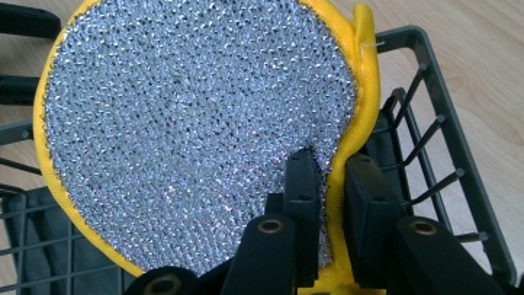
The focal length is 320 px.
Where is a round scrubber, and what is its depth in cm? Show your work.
Location: (198, 83)
Edge pixels: (35, 117), (361, 145)
Size in pixels = sqrt((361 - 35)^2 + (145 - 117)^2) = 327 px
Real size: about 9.0 cm
Depth = focal length * real size / size in pixels = 320 * 9.0 / 327 = 8.8 cm
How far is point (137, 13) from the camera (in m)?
0.079
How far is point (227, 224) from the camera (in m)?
0.095
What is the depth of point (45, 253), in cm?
17.6
